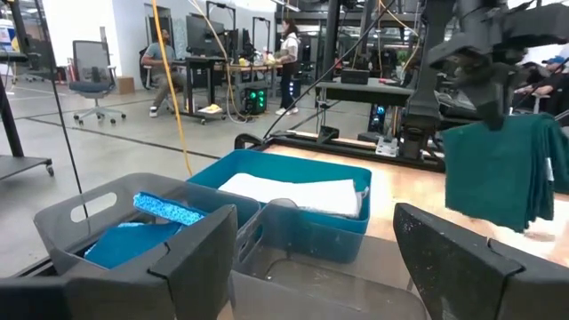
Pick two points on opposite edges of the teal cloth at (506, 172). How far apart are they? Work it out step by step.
Physical size ≈ 13.5 cm
Edges: (504, 122), (509, 227)
Size in pixels = √((509 - 504)² + (227 - 122)²) = 105 px
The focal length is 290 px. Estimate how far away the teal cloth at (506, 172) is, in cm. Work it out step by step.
Distance = focal length · physical size / size in pixels = 290 · 13.5 / 105 = 37.3 cm
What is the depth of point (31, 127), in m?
3.634
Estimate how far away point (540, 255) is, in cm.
39.8
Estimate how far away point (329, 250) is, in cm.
34.4
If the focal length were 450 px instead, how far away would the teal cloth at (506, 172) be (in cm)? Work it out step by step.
Distance = focal length · physical size / size in pixels = 450 · 13.5 / 105 = 57.9 cm
